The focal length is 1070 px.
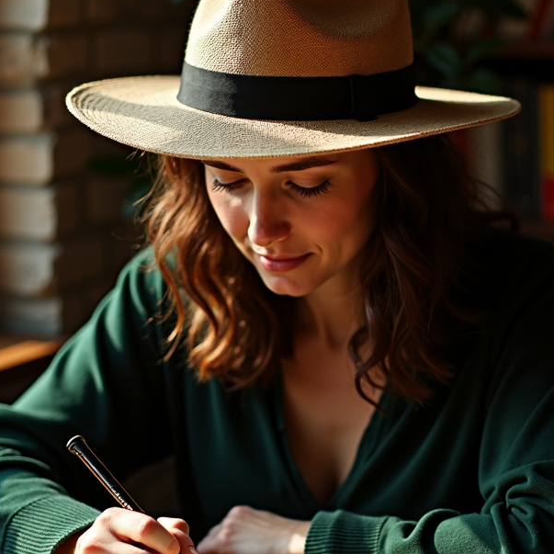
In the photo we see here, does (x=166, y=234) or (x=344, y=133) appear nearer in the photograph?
(x=344, y=133)

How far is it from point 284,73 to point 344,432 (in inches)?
20.5

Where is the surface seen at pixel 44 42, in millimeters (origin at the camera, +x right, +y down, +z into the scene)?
(-419, -422, 1962)

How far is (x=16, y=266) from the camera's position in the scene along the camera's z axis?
2.06 metres

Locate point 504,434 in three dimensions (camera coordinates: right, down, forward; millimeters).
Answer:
(275, 190, 1277)

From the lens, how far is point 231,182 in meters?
1.31

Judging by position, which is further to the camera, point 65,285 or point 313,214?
point 65,285

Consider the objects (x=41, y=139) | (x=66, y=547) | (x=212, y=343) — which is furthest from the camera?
(x=41, y=139)

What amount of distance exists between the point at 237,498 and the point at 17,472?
1.05ft

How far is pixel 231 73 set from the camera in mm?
1237

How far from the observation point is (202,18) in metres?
1.31

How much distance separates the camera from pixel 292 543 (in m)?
1.23

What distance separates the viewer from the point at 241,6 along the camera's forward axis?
4.01ft

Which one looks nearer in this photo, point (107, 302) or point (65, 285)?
point (107, 302)

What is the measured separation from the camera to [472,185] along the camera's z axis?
150 centimetres

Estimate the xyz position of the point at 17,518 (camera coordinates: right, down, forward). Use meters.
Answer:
(-0.29, 0.27, 1.21)

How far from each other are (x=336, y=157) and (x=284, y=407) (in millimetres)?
407

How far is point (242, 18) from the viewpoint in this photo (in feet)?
4.00

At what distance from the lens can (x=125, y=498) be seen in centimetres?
113

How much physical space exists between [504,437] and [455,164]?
15.2 inches

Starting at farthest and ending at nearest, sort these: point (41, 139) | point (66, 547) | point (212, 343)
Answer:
1. point (41, 139)
2. point (212, 343)
3. point (66, 547)

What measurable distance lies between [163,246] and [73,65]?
0.69 metres

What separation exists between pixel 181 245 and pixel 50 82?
2.21 feet
